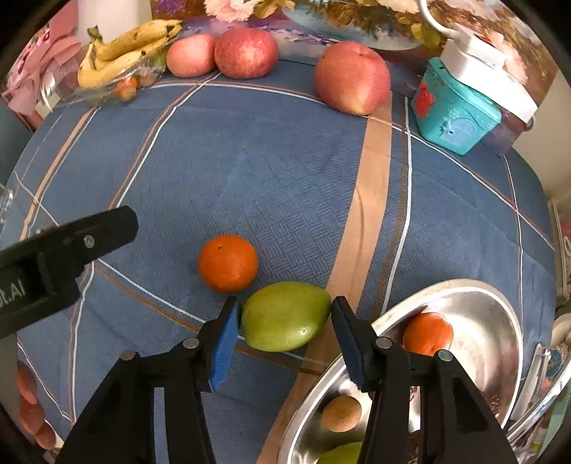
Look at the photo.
Please verify whether the lens is less than 8 cm from the point at x=211, y=412.
no

Range to the point at x=254, y=239 (cm)? Leave out the unit.
14.6

In terms of distance from the camera, by what margin does the point at x=153, y=186 exceed the point at x=168, y=315 (cm)? Leave out the unit.
2.6

From this vantage point, how far off is the point at x=373, y=267 (cm)? Leave out the unit.
14.1

what depth is the point at x=357, y=312 at
Answer in cm. Leave out the unit.
13.6

Depth of the point at x=172, y=226 from the viewer (cm)? Leave out the unit.
15.0

What is the direct line distance between the point at x=153, y=186 and the point at x=254, y=239 (cm)? Leave out the unit.
10.4

Estimate, in the real 3D scene, the distance from the point at x=172, y=226 to the point at x=357, y=312. Answer in cm. Leave out the unit.
14.6

